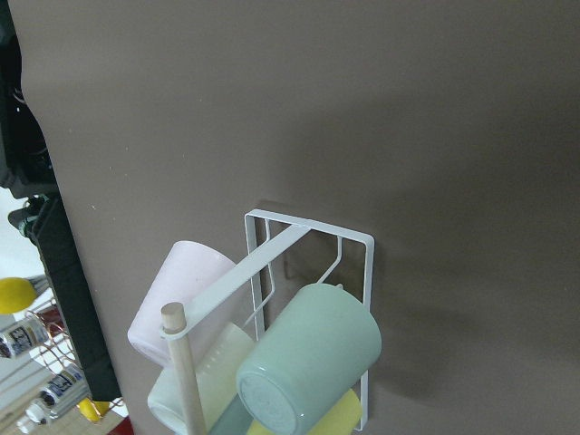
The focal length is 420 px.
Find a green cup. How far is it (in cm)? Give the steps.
Position in the image: (321, 343)
Endpoints: (254, 417), (358, 302)
Size in the image = √((358 - 254)² + (417 - 302)²) = 155 px
True size ≈ 10.1 cm
Distance = focal length × true size / size in the image = 420 × 10.1 / 155 = 27.4 cm
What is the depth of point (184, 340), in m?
0.265
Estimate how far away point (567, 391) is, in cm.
32.1
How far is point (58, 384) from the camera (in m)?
0.770
